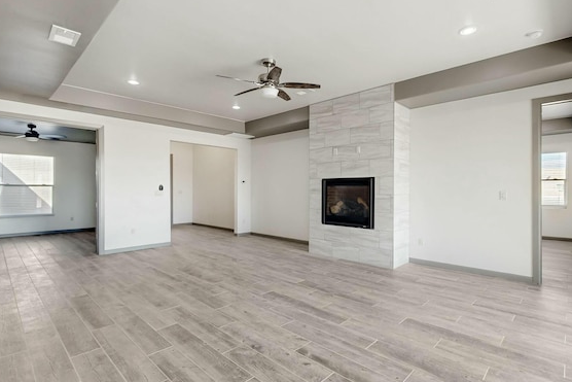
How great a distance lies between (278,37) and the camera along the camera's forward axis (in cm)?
327

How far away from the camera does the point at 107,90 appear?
4.99m

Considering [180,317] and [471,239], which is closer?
[180,317]

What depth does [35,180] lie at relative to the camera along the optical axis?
8194 millimetres

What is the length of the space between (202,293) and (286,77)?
3.23 m

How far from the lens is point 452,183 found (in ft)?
15.6

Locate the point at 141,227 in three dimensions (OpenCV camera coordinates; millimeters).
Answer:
(-3023, 750, 6172)

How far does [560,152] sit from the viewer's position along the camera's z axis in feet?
24.0

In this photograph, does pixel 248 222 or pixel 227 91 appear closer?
pixel 227 91

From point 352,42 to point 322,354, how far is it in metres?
3.18

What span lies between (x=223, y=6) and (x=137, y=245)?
5056 millimetres

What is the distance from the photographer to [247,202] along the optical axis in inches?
325

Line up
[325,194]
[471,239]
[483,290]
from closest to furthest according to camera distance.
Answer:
[483,290] < [471,239] < [325,194]

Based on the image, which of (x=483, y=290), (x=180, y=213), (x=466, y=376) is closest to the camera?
(x=466, y=376)

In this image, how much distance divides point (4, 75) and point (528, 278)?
755 centimetres

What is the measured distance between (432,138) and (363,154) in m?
1.13

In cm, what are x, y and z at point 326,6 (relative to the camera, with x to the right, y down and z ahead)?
(37, -168, 272)

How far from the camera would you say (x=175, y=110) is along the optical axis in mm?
6160

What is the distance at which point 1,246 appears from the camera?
6.53m

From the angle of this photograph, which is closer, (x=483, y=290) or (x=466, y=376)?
(x=466, y=376)

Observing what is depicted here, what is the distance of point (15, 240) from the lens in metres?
7.36

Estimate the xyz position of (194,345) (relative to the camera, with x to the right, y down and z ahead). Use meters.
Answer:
(-0.74, 1.26, 2.42)

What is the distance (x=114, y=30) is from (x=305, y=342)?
3553mm
